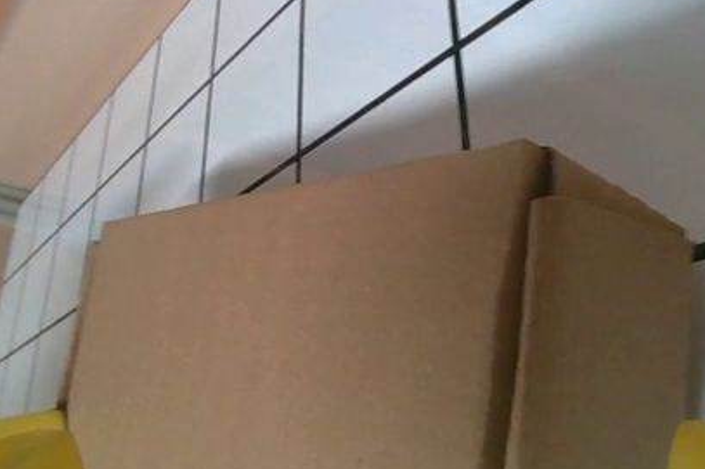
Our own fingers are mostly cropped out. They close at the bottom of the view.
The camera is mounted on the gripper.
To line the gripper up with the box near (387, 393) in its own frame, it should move 0.4 centimetres right and 2.6 centimetres down.
